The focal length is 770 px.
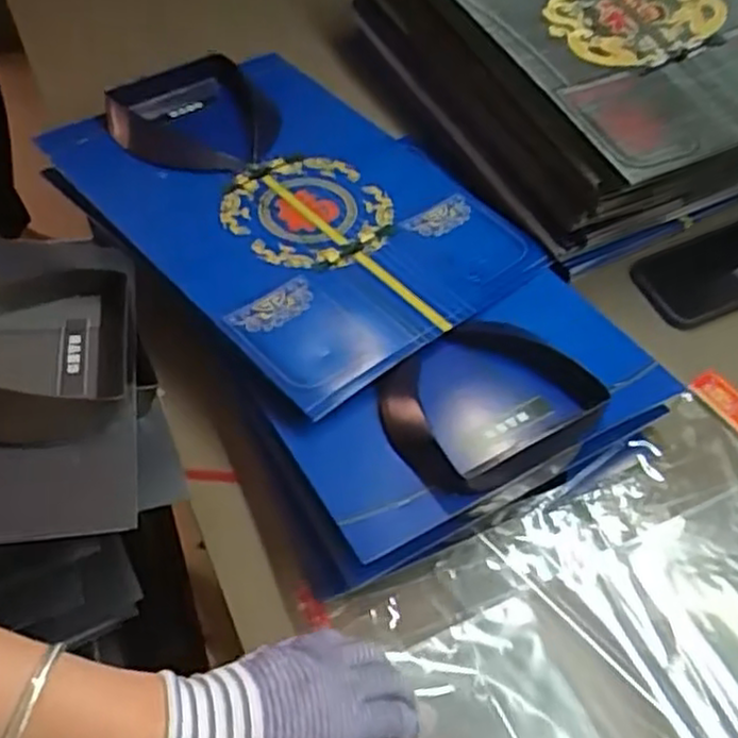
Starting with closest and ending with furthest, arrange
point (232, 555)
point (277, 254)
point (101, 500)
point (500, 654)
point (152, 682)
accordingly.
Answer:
1. point (152, 682)
2. point (101, 500)
3. point (500, 654)
4. point (232, 555)
5. point (277, 254)

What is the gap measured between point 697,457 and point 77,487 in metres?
0.46

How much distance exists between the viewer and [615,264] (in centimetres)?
72.0

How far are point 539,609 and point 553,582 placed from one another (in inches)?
0.85

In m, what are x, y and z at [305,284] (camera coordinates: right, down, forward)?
(-0.051, -0.069, 0.627)

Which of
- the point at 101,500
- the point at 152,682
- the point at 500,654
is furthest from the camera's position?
the point at 500,654

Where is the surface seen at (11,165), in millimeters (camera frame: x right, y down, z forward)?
(-624, -355, 1347)

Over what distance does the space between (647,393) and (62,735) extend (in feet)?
1.46

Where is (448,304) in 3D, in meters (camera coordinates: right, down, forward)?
(0.065, -0.053, 0.631)

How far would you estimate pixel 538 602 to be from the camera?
1.790ft

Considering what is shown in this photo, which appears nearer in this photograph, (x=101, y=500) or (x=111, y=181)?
(x=101, y=500)

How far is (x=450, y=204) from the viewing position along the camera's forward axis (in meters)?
0.72

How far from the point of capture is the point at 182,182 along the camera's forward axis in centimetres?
70.2

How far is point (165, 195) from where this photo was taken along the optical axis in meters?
0.69

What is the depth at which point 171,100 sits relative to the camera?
76.9 cm

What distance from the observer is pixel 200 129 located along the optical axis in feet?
2.46

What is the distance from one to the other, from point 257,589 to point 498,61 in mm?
488

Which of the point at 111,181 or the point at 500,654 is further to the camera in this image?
the point at 111,181

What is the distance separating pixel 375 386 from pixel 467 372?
7.1 cm

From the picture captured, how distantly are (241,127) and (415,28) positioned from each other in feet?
0.70

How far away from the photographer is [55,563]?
49.0 centimetres

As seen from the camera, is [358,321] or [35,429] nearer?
[35,429]

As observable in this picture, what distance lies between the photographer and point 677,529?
1.903 feet
